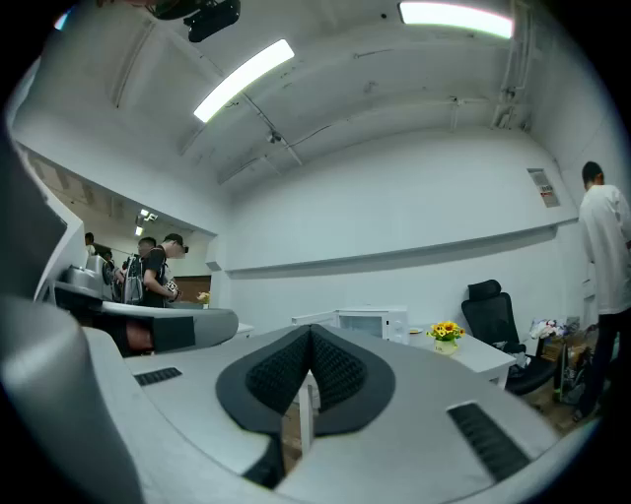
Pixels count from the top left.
Prompt: How far off is the point at (299, 223) from the microwave at pixel (371, 320) (m)?
Response: Roughly 1.4 metres.

Prompt: Range to the microwave at pixel (371, 320) (m)?
Response: Looks like 1.0 metres.

Prompt: The point at (276, 146) is how far from the point at (353, 311) (m)?
Response: I get 2.3 metres.

Prompt: Report the depth value at the point at (334, 233). [m]
Response: That's 1.6 metres.

Prompt: Estimate the camera's range to the point at (299, 223). [m]
Response: That's 1.9 metres.

